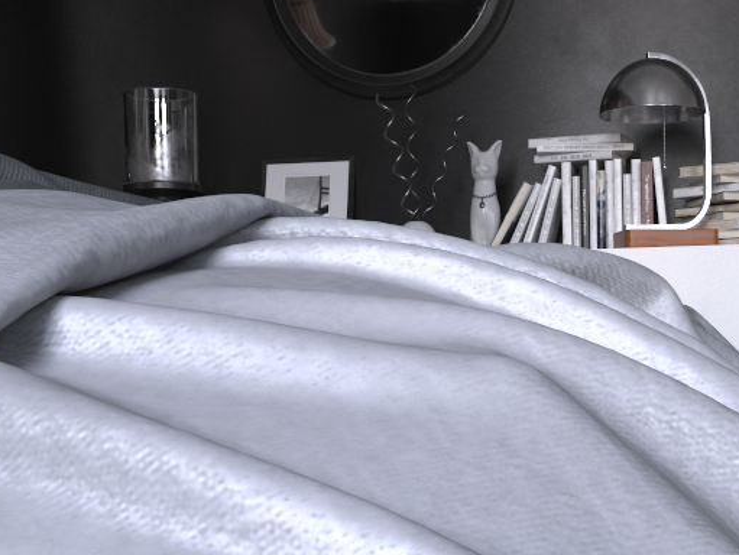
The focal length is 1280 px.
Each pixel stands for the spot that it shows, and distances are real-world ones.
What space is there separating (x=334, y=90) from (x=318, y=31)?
8.3 inches

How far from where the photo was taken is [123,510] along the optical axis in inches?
21.6

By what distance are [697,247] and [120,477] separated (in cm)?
330

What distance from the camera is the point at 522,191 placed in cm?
411

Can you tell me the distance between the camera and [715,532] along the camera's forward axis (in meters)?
0.59

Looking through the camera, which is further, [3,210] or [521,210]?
[521,210]

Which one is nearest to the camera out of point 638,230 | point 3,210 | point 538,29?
point 3,210

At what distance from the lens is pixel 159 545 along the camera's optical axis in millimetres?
533

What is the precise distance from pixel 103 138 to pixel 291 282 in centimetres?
424

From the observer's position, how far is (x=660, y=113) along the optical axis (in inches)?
157

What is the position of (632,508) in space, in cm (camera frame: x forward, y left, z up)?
(58, -12, -11)

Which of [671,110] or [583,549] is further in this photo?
[671,110]

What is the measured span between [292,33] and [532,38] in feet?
2.79

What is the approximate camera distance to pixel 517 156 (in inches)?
177

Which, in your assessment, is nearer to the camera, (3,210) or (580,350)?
(580,350)

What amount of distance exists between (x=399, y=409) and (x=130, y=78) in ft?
14.5

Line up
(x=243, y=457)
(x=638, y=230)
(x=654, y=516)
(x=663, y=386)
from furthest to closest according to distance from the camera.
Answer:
1. (x=638, y=230)
2. (x=663, y=386)
3. (x=654, y=516)
4. (x=243, y=457)

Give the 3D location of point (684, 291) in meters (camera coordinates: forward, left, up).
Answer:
(3.68, -0.92, -0.04)

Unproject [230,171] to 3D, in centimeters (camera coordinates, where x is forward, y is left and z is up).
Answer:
(477, 49, 38)

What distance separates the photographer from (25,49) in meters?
5.01

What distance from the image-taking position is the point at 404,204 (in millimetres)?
4258

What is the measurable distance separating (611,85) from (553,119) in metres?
0.67

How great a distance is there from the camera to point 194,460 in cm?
54
